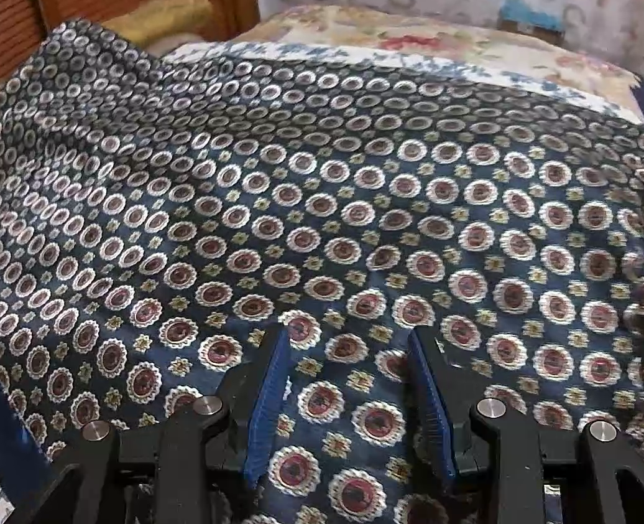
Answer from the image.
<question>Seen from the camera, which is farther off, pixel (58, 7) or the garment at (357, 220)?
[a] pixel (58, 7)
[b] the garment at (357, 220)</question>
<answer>a</answer>
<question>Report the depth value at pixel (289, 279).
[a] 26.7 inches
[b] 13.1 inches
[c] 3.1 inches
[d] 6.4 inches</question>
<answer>d</answer>
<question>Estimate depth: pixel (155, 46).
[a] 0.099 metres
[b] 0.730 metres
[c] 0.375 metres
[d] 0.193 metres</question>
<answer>c</answer>
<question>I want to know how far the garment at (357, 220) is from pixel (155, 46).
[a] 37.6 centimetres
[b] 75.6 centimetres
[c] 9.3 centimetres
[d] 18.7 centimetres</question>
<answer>a</answer>
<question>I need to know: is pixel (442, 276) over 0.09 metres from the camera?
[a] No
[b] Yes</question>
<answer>b</answer>
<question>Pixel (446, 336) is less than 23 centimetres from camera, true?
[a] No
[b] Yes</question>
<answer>b</answer>
